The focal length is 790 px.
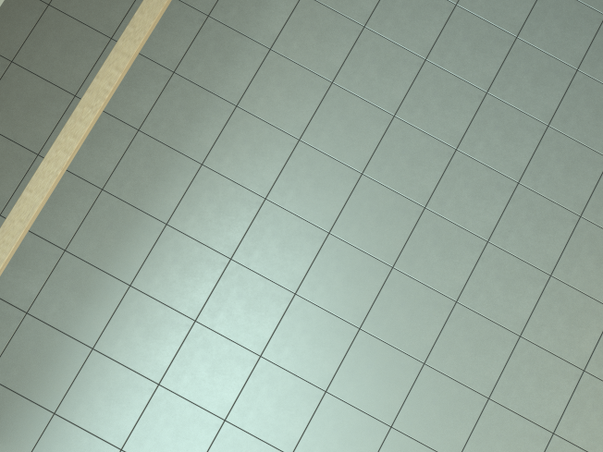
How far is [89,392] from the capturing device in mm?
3256

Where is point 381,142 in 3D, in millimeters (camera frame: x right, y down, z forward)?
(361, -353, 3854)

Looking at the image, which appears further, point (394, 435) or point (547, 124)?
point (547, 124)

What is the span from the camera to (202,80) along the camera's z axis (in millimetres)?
3883

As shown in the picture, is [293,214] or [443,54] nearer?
[293,214]

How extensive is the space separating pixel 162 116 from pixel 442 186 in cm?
130

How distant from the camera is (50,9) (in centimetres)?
394

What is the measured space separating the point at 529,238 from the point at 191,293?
155 centimetres

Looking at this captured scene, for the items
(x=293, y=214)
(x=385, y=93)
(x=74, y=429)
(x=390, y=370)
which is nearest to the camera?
(x=74, y=429)

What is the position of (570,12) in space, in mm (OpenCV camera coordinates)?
(1264, -954, 4216)

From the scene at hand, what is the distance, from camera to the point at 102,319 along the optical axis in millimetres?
3391

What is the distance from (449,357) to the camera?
3.48m

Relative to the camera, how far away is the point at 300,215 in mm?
3672

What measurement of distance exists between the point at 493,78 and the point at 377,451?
1850 millimetres

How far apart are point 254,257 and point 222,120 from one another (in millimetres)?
656

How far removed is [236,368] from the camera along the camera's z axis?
3364 millimetres

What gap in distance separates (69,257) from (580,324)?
2283 mm

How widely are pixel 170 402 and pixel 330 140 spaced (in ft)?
4.62

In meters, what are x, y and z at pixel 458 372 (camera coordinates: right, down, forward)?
(0.69, 0.63, 3.46)

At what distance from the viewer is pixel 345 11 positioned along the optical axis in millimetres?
4095

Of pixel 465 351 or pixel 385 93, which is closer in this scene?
pixel 465 351

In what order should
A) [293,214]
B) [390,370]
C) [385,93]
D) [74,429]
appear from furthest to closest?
[385,93]
[293,214]
[390,370]
[74,429]

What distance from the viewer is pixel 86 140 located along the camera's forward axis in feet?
12.2
